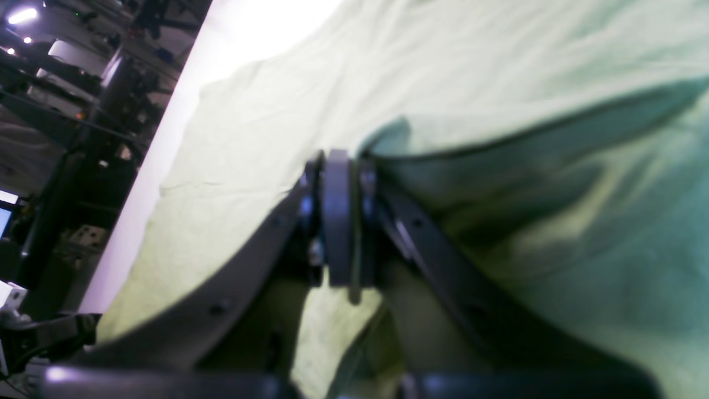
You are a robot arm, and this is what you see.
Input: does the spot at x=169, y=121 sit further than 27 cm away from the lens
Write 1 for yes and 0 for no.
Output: 1
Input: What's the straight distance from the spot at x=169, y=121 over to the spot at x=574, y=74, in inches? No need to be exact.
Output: 25 in.
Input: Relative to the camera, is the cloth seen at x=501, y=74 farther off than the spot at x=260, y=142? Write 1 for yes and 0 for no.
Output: 0
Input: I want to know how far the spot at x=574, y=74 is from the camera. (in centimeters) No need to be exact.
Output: 15 cm.
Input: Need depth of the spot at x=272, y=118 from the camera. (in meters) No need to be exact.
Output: 0.33 m.
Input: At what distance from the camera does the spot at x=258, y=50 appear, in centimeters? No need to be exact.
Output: 42 cm.
